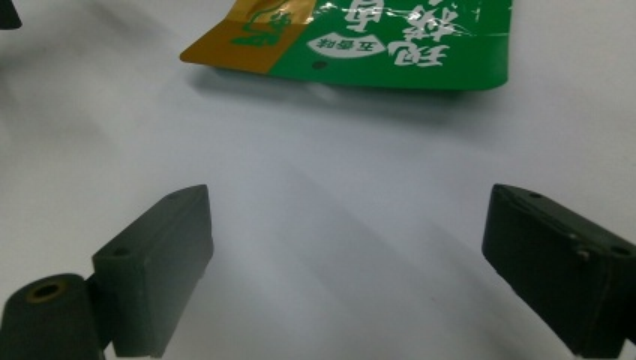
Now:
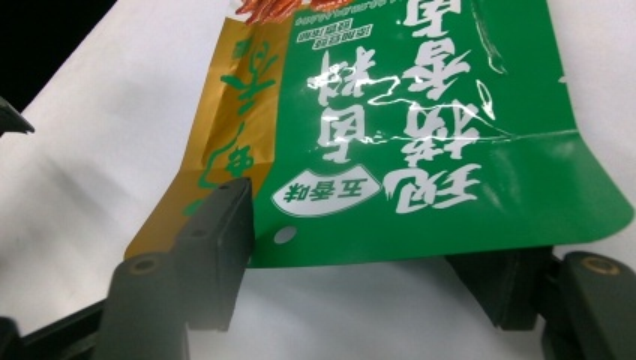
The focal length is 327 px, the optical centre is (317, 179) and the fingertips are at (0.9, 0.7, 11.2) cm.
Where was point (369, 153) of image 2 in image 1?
[381, 29]
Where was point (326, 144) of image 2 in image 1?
[350, 20]
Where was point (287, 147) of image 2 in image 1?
[320, 17]
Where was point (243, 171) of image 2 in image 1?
[282, 27]
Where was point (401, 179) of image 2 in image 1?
[399, 46]
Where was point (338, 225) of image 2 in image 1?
[355, 65]
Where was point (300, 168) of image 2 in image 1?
[329, 31]
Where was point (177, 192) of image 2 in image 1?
[223, 31]
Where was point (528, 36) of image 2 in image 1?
out of view
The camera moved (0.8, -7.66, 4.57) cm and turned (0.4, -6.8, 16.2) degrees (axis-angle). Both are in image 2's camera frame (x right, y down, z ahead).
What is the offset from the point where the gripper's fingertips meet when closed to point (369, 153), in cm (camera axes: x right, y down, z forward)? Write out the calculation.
Same point in image 1: (381, 29)
Lens distortion: small
Without the rotation = (381, 29) rotated by (-0.4, 6.8, -16.2) degrees = (376, 11)
Parallax in y = 11 − 153 = -142 px
Pixels from centre = 11 − 179 = -168 px
Depth = (focal length × move down − pixels from centre × move ahead) ÷ parallax = (327 × (-7.66) − (-168) × 4.57) ÷ (-142) = (-2504.82 − (-767.76)) ÷ (-142) = -1737.06 ÷ (-142) = 12.2 cm
Right of the camera = (x − centre x) × depth ÷ focal length = (369 − 317) × 12.2 ÷ 327 = 1.9 cm
Down from the camera = (y − centre y) × depth ÷ focal length = (153 − 179) × 12.2 ÷ 327 = -1.0 cm
From the fingertips = (right, down, depth) − fingertips = (1.9, -1.0, 12.2) − (0.9, 0.7, 11.2) = (1.0, -1.7, 1.0) cm
Between the fingers? maybe
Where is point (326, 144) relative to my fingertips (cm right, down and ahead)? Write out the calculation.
Same point in image 1: (350, 20)
Lens distortion: small
Without the rotation = (350, 20) rotated by (-0.4, 6.8, -16.2) degrees = (343, 13)
Parallax in y = 13 − 144 = -131 px
Pixels from centre = 13 − 179 = -166 px
Depth = (focal length × move down − pixels from centre × move ahead) ÷ parallax = (327 × (-7.66) − (-166) × 4.57) ÷ (-131) = (-2504.82 − (-758.62)) ÷ (-131) = -1746.2 ÷ (-131) = 13.3 cm
Right of the camera = (x − centre x) × depth ÷ focal length = (326 − 317) × 13.3 ÷ 327 = 0.4 cm
Down from the camera = (y − centre y) × depth ÷ focal length = (144 − 179) × 13.3 ÷ 327 = -1.4 cm
From the fingertips = (right, down, depth) − fingertips = (0.4, -1.4, 13.3) − (0.9, 0.7, 11.2) = (-0.5, -2.1, 2.1) cm
Between the fingers? no
